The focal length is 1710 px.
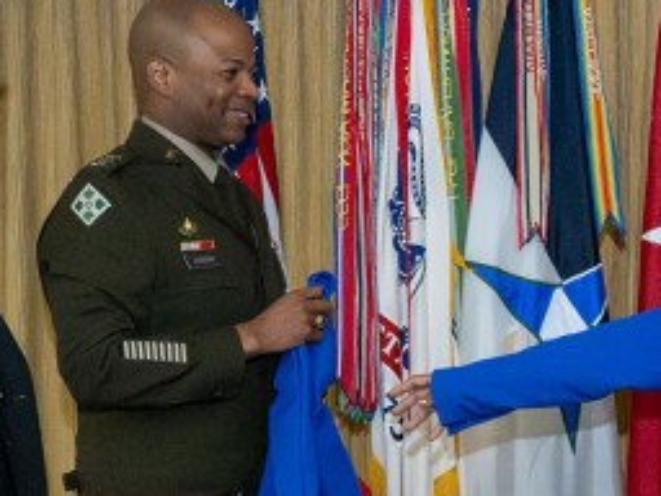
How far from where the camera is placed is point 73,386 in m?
3.09

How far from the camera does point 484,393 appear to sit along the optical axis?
286cm

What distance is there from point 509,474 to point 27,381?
1.56 meters

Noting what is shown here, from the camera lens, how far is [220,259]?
3.23 metres

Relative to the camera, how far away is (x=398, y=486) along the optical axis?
12.1 ft

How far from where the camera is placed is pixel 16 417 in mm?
2492

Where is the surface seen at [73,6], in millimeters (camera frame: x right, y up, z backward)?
(-629, 593, -4248)

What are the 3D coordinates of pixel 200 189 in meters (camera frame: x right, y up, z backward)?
(-0.24, 0.11, -3.24)

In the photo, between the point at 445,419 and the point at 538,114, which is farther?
the point at 538,114

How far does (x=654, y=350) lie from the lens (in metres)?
2.77

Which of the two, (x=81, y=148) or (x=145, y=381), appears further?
(x=81, y=148)

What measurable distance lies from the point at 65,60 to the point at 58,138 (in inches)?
7.5

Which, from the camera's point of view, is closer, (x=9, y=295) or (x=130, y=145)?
(x=130, y=145)

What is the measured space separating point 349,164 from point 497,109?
356 mm

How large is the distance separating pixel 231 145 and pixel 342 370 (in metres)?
0.53

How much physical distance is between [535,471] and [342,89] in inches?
40.1

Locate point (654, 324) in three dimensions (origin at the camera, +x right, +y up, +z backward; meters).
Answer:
(0.53, -0.13, -2.78)

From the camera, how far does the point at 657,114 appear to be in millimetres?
3841

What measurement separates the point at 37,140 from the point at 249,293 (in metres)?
1.19

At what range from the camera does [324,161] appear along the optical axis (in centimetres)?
426

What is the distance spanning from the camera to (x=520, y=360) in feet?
9.34
